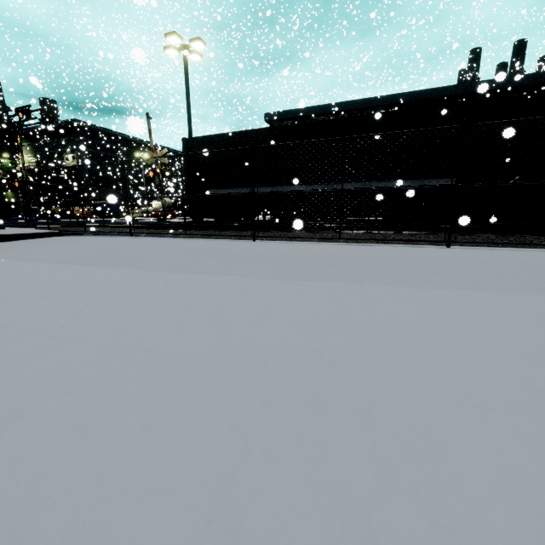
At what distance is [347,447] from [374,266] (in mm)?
3373

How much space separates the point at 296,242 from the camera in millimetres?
6543

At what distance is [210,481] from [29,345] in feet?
3.32

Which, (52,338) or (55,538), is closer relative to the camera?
(55,538)

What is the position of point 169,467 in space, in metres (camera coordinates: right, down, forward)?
(-0.21, 0.40, 0.56)

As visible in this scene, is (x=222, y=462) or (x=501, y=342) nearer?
(x=222, y=462)

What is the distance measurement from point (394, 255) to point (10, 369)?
14.3 ft

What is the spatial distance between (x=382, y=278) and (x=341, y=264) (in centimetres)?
63

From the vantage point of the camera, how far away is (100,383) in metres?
0.83

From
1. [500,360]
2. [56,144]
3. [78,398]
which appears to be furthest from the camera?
[56,144]

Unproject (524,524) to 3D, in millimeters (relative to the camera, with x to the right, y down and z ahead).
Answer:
(414, 415, 448)

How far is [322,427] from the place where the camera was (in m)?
0.65

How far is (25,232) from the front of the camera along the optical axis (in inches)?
358

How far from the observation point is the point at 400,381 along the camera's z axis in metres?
0.84

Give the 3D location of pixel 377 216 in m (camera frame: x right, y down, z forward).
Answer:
(6.22, -3.30, 16.11)

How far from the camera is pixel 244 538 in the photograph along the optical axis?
0.43 metres

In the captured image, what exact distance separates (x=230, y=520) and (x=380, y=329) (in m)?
0.95

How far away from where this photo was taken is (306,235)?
694 cm

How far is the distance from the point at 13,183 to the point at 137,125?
33.0 meters

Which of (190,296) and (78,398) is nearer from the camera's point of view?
(78,398)

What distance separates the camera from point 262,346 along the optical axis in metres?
1.07

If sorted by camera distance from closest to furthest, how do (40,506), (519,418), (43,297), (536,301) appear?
1. (40,506)
2. (519,418)
3. (536,301)
4. (43,297)

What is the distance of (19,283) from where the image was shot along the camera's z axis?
204 cm
